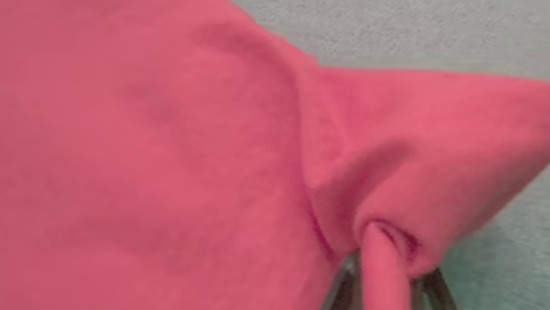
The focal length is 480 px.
Give an estimate of the distance between the point at (x=509, y=294) and the point at (x=461, y=282). In millimeters, please. No need to be exact. Leave out the unit. -> 13
Which is nearer to us in this shot, the point at (x=509, y=294) or the point at (x=16, y=106)? -> point at (x=509, y=294)
camera to the point at (x=461, y=282) distance pls
In millimeters, please. No need to be exact. Leave out the unit. -> 116
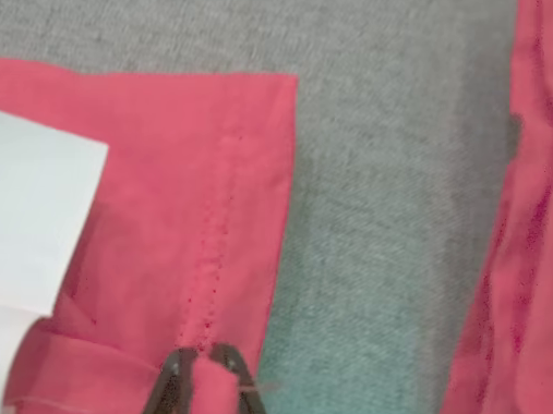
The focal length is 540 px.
Give an estimate of the distance between the point at (x=128, y=35) and the point at (x=279, y=258). In millimeters, please. No need to be exact. Leave out the unit. -> 76
Which is nearer to us in this shot, the point at (x=279, y=258) or the point at (x=472, y=146)? -> point at (x=279, y=258)
camera to the point at (x=49, y=262) distance pls
In millimeters, please. No need to be exact. Leave out the unit. -> 95
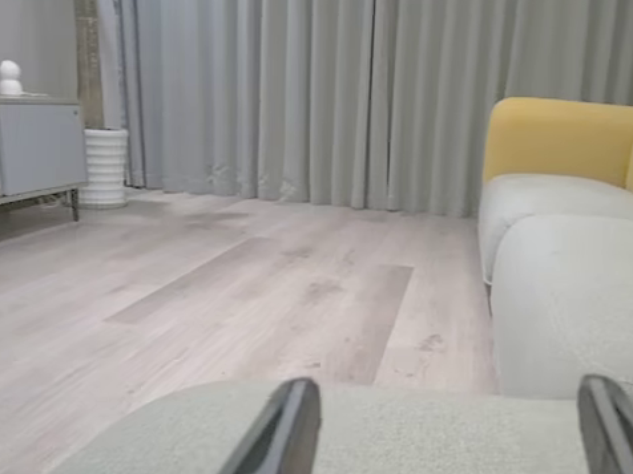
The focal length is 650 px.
Give an estimate of the distance between the point at (x=73, y=295) and the point at (x=576, y=12). In millimeters, please. No need to be exact. Leave out the unit. -> 2870
Which is nearer to us in this shot, the point at (x=153, y=323) or the point at (x=448, y=473)? -> point at (x=448, y=473)
camera to the point at (x=446, y=223) distance pls
In millimeters, please. No need to be exact. Leave out the unit. -> 3436
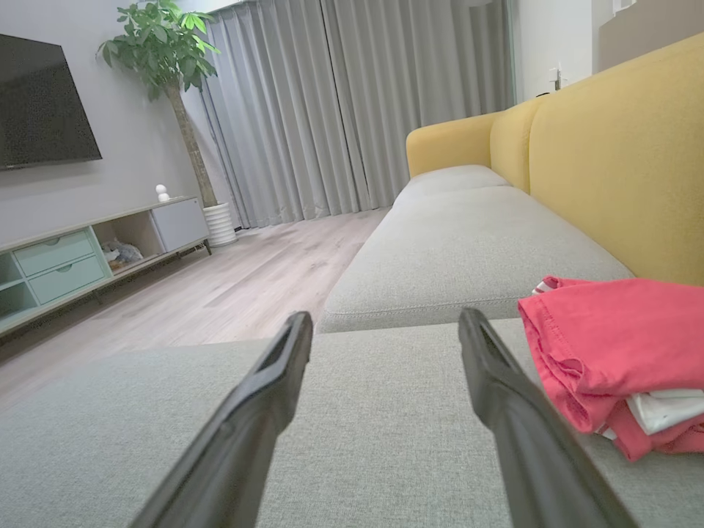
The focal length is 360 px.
Give an estimate of the distance between the point at (x=235, y=162) and the point at (x=691, y=345). In millimeters, please. No need to be exact. Leave out the unit. -> 4203
Which is nearer to us in this shot, the point at (x=300, y=23) or the point at (x=15, y=124)? -> point at (x=15, y=124)
camera to the point at (x=691, y=345) distance pls
In millimeters, please. No need to be exact. Leave out the unit. -> 204
